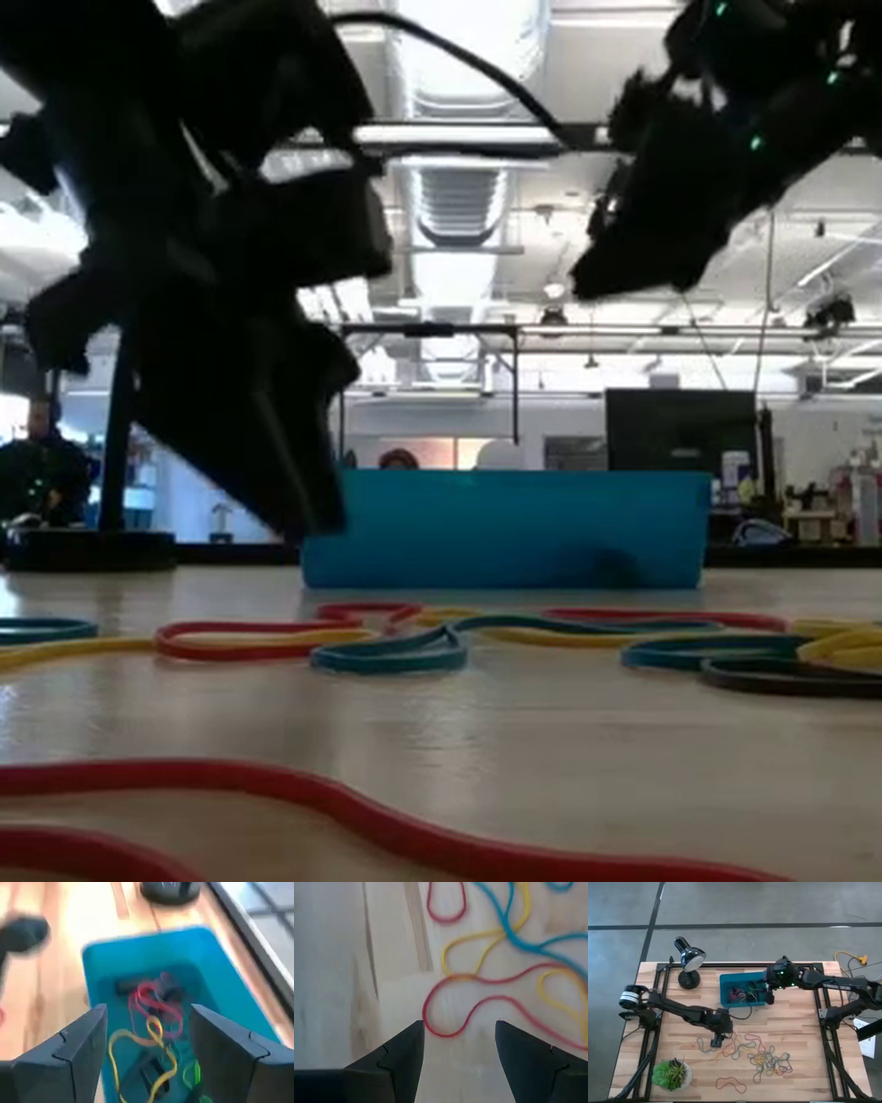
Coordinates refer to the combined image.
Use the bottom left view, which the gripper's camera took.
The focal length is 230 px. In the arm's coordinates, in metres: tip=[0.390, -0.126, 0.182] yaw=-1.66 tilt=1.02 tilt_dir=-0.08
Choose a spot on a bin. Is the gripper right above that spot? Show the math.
Bin: pixel (225, 963)
Spot straight below the gripper: (143, 1092)
Offset right in the image ≈ 0.110 m
Offset up in the image ≈ 0.141 m
Image right, in the arm's axes = (cos(yaw), sin(yaw)) = (cos(-1.66), sin(-1.66)) = (-0.089, -0.996)
Image up, in the arm's axes = (-sin(yaw), cos(yaw)) = (0.996, -0.089)
Move = offset right × image right + offset up × image up = 0.110 × (-0.089, -0.996) + 0.141 × (0.996, -0.089) = (0.131, -0.122) m
New position = tip + move = (0.390, -0.126) + (0.131, -0.122) = (0.521, -0.248) m
Distance to move = √(0.131² + (-0.122)²) = 0.179 m
Lined up (within 0.02 m)? 0.179 ≥ 0.02, so no
